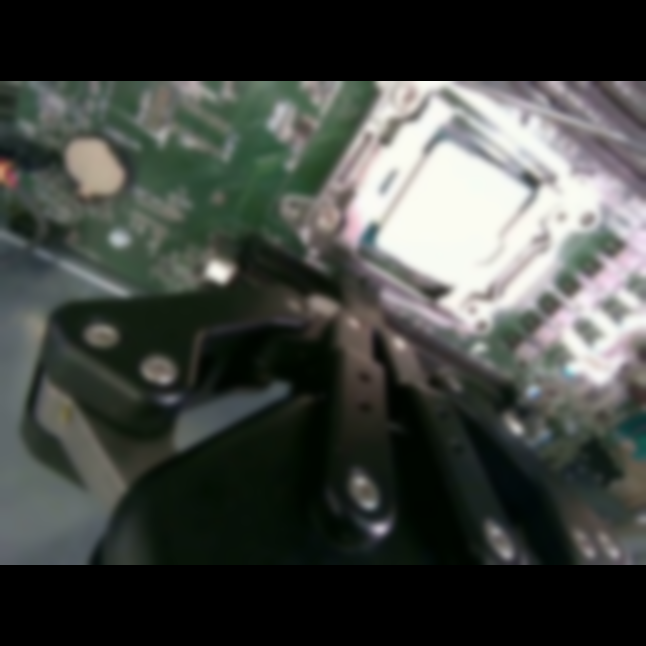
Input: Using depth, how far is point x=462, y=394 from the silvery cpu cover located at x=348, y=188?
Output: 8 cm
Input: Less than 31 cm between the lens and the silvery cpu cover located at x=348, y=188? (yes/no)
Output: Yes
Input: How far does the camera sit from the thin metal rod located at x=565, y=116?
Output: 13 cm
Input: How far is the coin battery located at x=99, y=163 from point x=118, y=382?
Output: 11 cm
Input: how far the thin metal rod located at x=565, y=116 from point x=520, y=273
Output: 5 cm
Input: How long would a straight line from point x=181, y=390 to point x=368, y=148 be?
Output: 10 cm
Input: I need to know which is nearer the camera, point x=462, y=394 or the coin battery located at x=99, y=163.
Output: Point x=462, y=394
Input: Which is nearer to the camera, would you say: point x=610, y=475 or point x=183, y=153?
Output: Point x=183, y=153
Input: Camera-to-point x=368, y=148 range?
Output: 13 cm
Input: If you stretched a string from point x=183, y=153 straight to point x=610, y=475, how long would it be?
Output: 24 cm
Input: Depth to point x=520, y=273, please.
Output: 15 cm
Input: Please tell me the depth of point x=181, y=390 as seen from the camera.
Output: 7 cm
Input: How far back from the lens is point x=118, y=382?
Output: 7 cm
